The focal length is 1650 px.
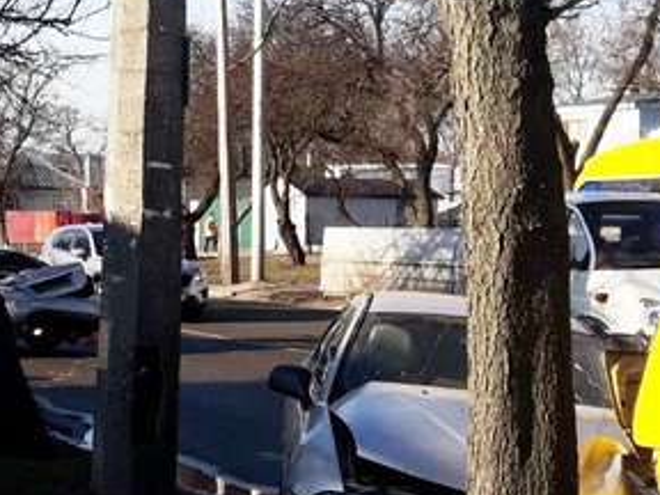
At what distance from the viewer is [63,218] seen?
73988mm

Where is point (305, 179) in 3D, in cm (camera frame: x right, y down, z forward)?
(-89, -254, 6273)

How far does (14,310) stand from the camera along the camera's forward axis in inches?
881

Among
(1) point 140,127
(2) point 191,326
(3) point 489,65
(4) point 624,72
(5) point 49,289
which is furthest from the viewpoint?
(4) point 624,72

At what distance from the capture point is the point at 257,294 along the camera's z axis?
40.4 m

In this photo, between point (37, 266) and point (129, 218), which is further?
point (37, 266)

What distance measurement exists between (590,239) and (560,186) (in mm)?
10681

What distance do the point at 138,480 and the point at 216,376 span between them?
34.6 ft

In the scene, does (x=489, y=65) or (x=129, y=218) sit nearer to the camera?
(x=489, y=65)

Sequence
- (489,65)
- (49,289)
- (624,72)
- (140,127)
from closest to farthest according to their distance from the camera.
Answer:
(489,65) < (140,127) < (49,289) < (624,72)

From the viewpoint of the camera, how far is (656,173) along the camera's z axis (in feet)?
48.8

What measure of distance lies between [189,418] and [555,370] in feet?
36.0

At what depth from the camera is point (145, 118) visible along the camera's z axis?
354 inches

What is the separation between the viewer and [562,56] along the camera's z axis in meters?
44.6

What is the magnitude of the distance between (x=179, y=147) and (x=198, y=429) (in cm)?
633

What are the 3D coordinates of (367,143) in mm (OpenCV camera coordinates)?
(1133, -3100, 49353)

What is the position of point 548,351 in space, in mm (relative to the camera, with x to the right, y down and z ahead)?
(692, 330, 5200)

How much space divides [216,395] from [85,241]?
64.9ft

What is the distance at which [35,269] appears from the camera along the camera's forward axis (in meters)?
23.5

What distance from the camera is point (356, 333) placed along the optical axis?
28.2ft

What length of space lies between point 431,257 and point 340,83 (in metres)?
16.3

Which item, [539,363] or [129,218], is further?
[129,218]

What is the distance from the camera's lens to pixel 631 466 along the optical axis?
7059 mm
